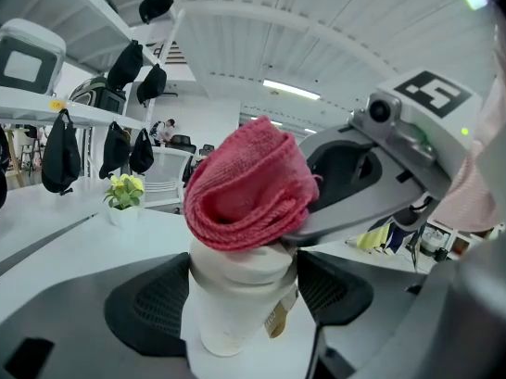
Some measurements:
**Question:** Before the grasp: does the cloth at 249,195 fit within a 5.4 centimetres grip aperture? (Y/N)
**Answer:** N

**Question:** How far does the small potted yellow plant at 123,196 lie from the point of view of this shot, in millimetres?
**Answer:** 311 millimetres

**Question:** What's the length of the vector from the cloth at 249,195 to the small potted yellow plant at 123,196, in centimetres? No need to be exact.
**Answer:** 40 centimetres

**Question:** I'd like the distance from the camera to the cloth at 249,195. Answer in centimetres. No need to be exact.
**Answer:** 8 centimetres

